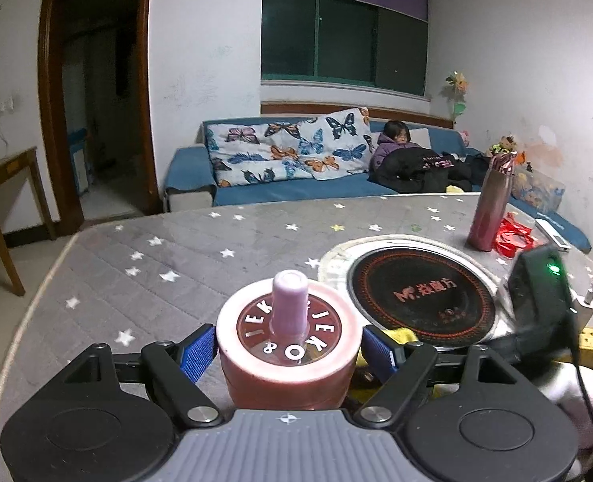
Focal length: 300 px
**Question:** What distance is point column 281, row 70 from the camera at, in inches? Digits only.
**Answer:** 98.5

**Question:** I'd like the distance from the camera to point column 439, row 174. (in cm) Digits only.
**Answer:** 168.9

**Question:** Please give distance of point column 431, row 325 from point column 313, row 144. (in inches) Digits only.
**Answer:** 70.3

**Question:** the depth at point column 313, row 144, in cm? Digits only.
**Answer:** 196.3

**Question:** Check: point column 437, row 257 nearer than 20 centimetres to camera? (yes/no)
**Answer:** no

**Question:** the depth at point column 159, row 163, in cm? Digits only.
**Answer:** 195.9

